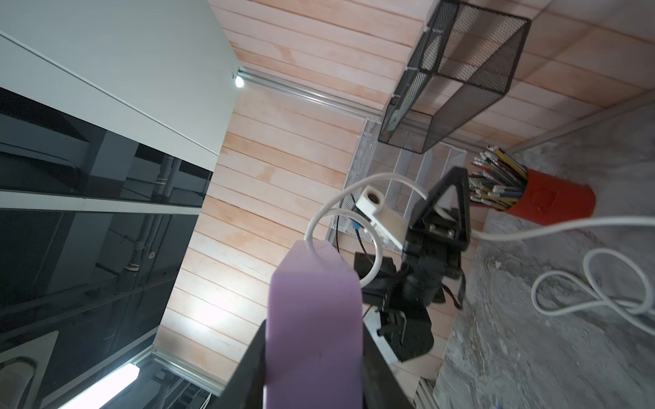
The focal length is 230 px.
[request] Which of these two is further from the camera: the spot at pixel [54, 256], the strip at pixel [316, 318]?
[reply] The spot at pixel [54, 256]
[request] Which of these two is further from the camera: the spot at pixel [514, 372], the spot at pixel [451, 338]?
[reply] The spot at pixel [451, 338]
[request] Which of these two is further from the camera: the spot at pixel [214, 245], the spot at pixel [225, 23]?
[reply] The spot at pixel [214, 245]
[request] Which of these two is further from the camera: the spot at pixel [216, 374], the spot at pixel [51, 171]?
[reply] The spot at pixel [51, 171]
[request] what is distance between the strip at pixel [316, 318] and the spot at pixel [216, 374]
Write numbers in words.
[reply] Ninety-eight centimetres
